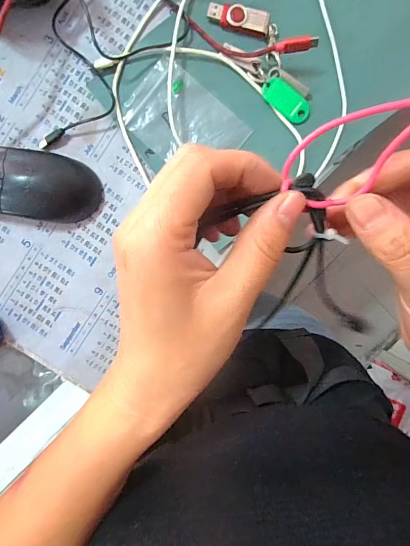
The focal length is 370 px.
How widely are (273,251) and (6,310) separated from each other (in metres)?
0.278

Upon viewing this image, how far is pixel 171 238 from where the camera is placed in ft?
0.429

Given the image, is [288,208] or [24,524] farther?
[24,524]

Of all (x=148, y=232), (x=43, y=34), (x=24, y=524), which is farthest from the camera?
(x=43, y=34)

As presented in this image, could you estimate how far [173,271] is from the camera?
13.3 centimetres

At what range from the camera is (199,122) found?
1.054 feet

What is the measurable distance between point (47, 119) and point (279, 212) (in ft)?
0.850

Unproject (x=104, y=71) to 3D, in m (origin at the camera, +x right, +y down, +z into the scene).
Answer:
(-0.088, -0.176, 0.310)

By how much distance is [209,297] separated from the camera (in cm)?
14.3

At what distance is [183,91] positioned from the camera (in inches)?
12.42

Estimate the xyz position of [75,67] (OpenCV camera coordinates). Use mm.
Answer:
(-113, -179, 307)

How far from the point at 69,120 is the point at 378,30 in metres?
0.284

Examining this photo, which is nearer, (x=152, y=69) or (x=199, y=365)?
(x=199, y=365)

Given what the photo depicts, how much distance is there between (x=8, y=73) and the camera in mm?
301

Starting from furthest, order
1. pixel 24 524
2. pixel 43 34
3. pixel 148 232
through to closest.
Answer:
pixel 43 34, pixel 24 524, pixel 148 232

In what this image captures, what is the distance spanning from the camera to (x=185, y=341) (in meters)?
0.144

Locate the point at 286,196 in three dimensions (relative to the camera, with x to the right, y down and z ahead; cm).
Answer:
(3.1, -3.0, 14.6)

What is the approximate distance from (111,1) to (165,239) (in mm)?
290

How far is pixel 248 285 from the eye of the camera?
14.2 centimetres

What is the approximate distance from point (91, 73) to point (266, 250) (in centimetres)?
26.3

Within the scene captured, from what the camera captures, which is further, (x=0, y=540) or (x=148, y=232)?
(x=0, y=540)

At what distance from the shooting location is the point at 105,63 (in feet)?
0.983

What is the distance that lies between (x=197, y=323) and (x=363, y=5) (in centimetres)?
34.2
